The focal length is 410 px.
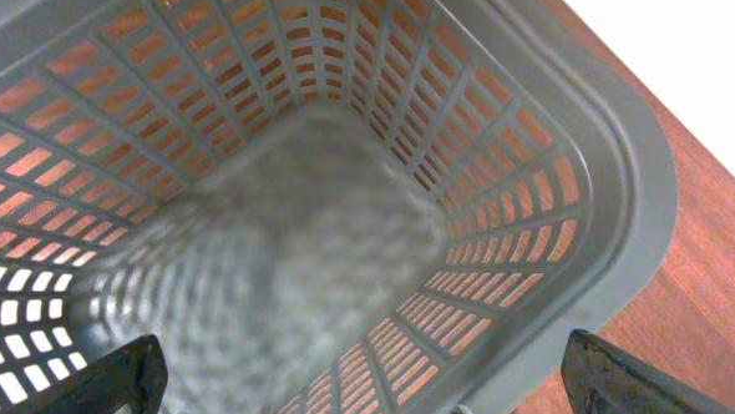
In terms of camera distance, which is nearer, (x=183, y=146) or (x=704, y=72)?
(x=183, y=146)

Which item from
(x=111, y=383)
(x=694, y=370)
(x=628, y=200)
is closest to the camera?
(x=111, y=383)

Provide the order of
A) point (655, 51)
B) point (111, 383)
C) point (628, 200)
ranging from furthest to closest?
point (655, 51)
point (628, 200)
point (111, 383)

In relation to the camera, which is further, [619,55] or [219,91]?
[619,55]

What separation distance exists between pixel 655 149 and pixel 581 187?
3.8 centimetres

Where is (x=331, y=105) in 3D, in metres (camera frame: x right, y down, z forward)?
(-0.038, -0.110, 0.438)

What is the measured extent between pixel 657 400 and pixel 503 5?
186 millimetres

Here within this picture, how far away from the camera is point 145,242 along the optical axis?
415 millimetres

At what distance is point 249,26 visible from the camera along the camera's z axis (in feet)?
0.994

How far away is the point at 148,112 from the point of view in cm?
30.4

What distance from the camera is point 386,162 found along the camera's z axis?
0.433 meters

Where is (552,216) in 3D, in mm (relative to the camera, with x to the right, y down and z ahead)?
(109, 6, 237)

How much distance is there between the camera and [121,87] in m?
0.269

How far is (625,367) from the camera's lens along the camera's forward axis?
0.245 ft

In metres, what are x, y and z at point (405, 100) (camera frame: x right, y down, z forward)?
(0.031, -0.087, 0.330)

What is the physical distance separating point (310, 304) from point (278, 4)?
10.68 inches

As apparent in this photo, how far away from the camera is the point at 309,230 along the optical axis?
1.388ft

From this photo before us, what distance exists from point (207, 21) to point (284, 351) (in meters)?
0.297

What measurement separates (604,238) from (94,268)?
0.445 meters

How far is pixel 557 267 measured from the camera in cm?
19.9

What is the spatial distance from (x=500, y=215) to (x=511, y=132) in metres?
0.074

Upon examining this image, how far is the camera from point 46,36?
0.215 meters

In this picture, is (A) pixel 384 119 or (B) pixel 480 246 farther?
(A) pixel 384 119
